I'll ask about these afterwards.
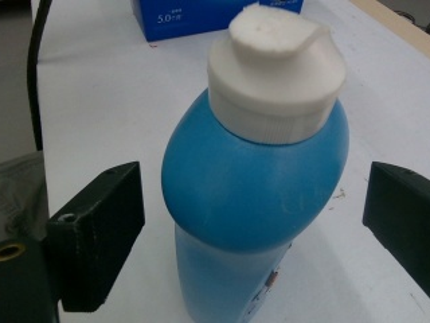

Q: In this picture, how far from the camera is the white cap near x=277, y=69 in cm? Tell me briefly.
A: Depth: 5.6 centimeters.
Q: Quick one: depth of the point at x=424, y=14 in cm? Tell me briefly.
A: Estimated at 187.3 centimeters.
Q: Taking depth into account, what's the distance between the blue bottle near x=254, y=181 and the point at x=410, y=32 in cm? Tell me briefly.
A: About 56.8 centimeters, straight-line.
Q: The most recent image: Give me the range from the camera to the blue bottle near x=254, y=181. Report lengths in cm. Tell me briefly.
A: Roughly 7.0 centimeters.
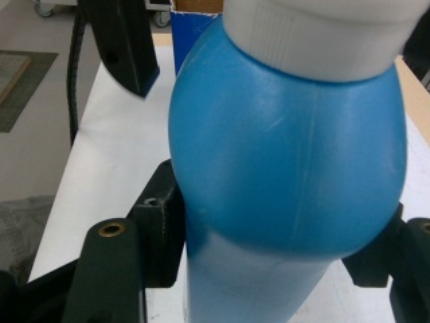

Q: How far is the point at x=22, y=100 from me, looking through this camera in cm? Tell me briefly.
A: Estimated at 143.2 centimeters.
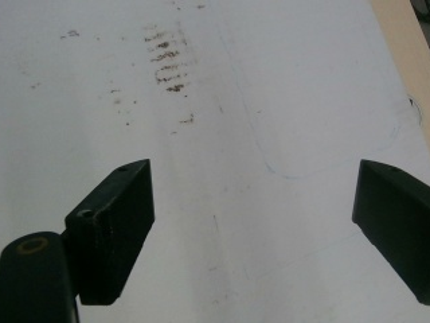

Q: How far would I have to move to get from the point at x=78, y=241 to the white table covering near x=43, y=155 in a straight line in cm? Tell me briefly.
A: approx 21.1 centimeters
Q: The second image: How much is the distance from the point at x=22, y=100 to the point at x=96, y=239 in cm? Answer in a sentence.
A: My estimate is 166.5 centimeters.
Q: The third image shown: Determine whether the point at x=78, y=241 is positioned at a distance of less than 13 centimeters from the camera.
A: Yes
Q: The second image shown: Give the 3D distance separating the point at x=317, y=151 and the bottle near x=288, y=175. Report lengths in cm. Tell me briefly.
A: Best guess: 0.6 centimeters.
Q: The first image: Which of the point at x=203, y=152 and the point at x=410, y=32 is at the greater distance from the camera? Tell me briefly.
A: the point at x=410, y=32
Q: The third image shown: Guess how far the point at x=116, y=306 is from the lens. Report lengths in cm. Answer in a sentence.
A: The camera is 23.7 centimeters from the point at x=116, y=306.
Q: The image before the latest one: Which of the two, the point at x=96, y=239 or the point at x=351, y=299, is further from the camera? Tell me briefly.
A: Farther: the point at x=351, y=299
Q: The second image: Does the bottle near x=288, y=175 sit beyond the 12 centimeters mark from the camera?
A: No
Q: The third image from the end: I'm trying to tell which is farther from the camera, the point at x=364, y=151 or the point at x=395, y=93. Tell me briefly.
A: Looks like the point at x=395, y=93.
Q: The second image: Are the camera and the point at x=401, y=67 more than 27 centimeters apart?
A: Yes
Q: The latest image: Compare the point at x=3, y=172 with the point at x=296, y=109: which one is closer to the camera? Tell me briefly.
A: The point at x=3, y=172, by the look of it.
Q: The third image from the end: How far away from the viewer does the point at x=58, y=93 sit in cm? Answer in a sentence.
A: I'd estimate 34.1 centimeters.
